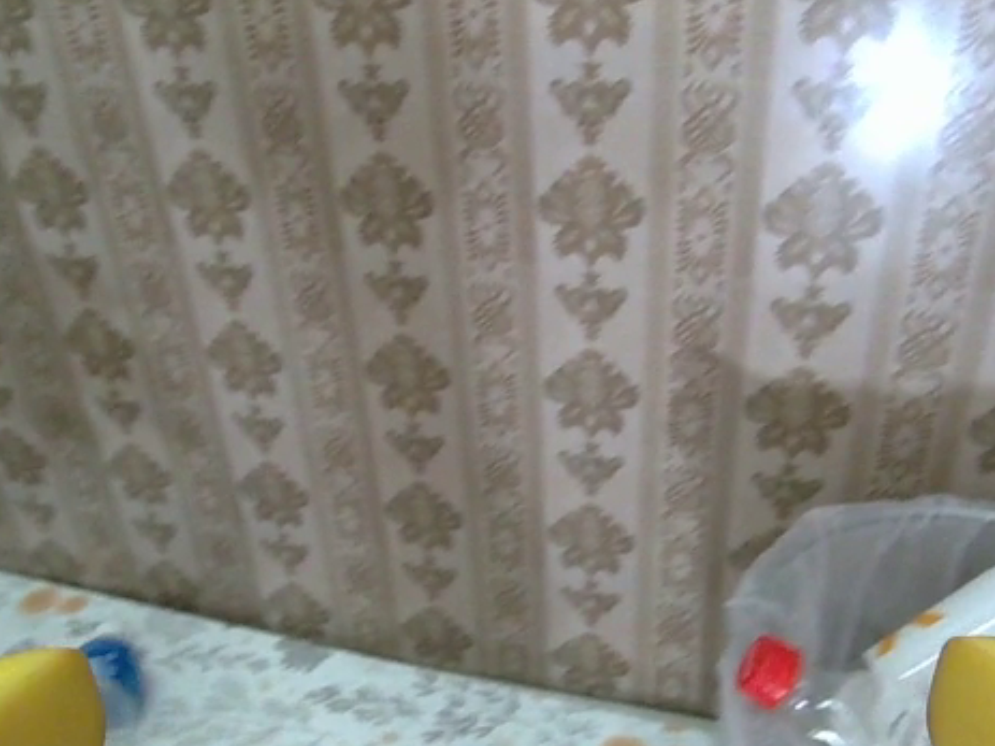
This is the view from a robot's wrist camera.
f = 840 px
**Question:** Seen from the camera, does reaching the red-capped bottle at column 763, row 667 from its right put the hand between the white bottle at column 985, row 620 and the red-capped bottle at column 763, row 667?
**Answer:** Yes

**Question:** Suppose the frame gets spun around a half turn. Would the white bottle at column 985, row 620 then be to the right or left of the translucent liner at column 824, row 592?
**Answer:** Left

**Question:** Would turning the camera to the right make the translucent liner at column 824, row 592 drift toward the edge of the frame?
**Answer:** No

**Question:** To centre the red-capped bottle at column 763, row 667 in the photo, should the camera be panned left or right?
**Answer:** Right

